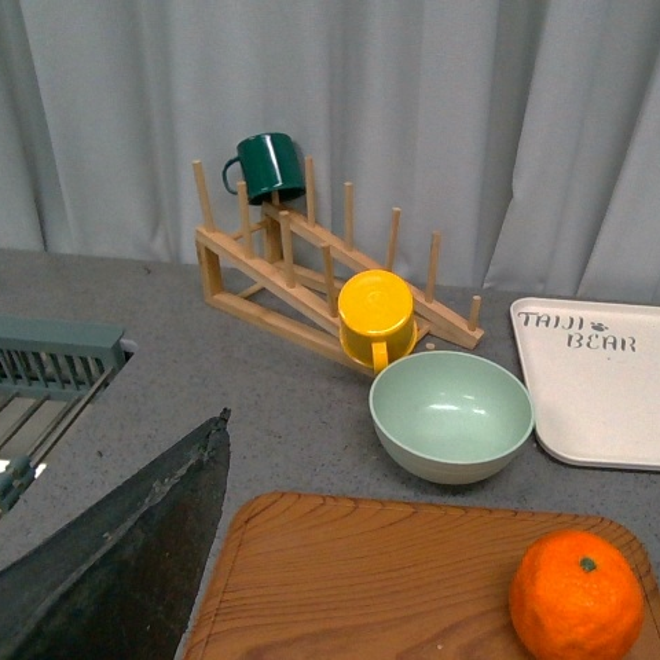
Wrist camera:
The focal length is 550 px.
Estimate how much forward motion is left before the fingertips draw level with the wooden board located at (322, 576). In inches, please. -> 6.3 in
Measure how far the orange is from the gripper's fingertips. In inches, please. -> 9.6 in
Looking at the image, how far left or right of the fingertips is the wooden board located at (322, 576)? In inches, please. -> Left 2.5 in
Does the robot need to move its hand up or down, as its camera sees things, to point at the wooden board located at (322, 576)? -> Down
